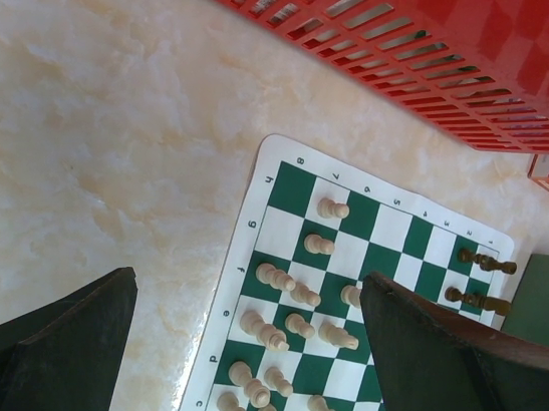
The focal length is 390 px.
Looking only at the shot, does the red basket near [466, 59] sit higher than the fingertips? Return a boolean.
True
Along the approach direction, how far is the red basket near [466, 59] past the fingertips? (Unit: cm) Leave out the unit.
14.8
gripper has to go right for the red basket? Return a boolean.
True
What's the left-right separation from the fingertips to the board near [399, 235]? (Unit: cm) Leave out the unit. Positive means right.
+14.7
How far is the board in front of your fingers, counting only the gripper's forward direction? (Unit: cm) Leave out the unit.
15.7
